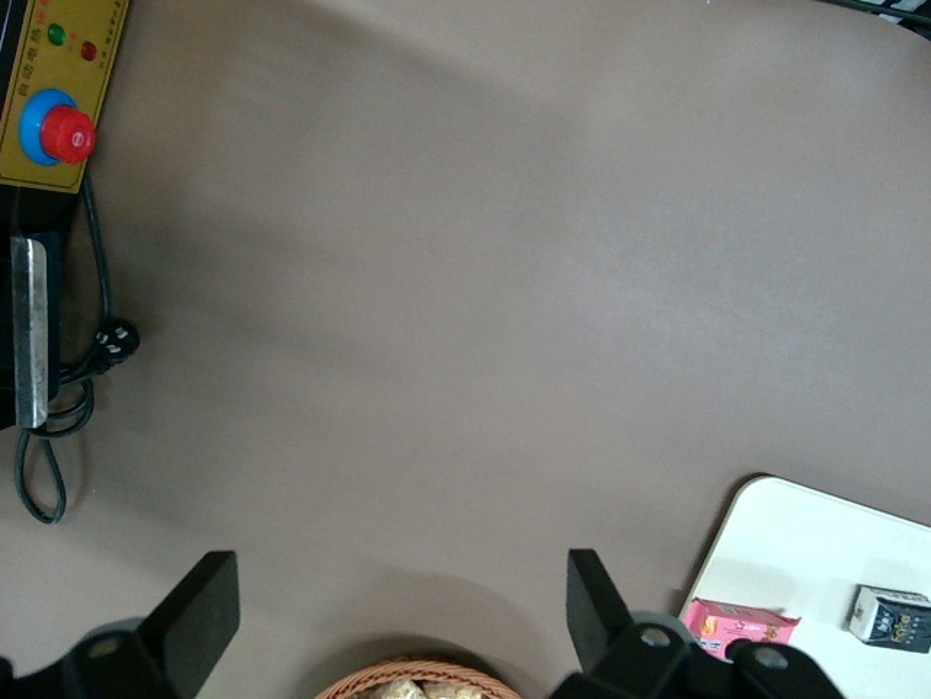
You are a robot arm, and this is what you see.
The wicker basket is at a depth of 0.537 m.
